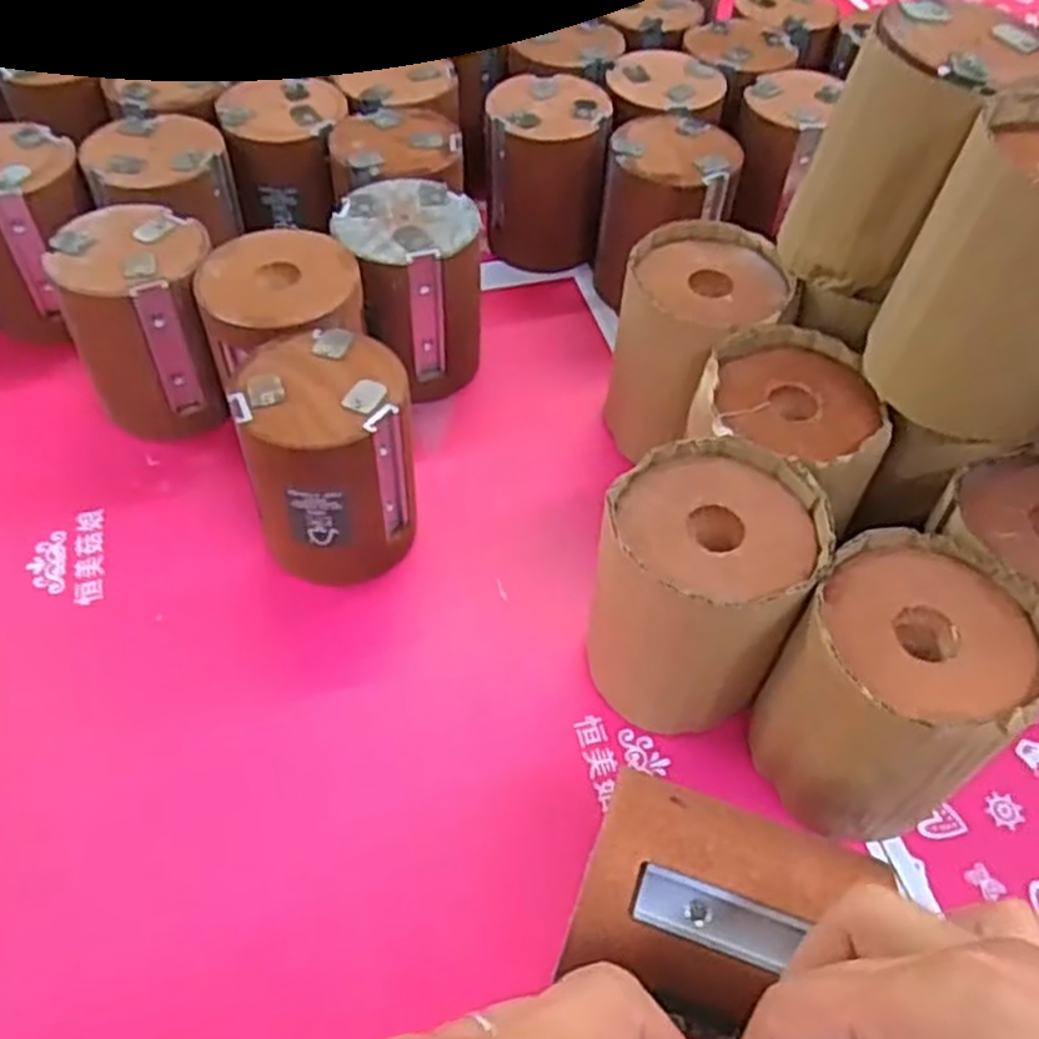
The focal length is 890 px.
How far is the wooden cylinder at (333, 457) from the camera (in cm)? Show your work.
Edges: (324, 328), (324, 585)
Actual size ~ 12.4 cm
Size in pixels = 585 - 328 = 257 px
Distance from the camera = focal length * actual size / size in pixels = 890 * 12.4 / 257 = 42.9 cm
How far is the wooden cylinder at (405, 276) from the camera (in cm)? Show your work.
Edges: (384, 180), (463, 388)
Actual size ~ 12.8 cm
Size in pixels = sqrt((463 - 384)**2 + (388 - 180)**2) = 222 px
Distance from the camera = focal length * actual size / size in pixels = 890 * 12.8 / 222 = 51.3 cm
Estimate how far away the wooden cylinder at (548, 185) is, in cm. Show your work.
Edges: (549, 75), (548, 272)
Actual size ~ 12.8 cm
Size in pixels = sqrt((549 - 548)**2 + (272 - 75)**2) = 197 px
Distance from the camera = focal length * actual size / size in pixels = 890 * 12.8 / 197 = 57.8 cm
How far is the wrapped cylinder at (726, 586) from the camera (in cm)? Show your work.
Edges: (706, 438), (706, 731)
Actual size ~ 12.7 cm
Size in pixels = 731 - 438 = 293 px
Distance from the camera = focal length * actual size / size in pixels = 890 * 12.7 / 293 = 38.6 cm
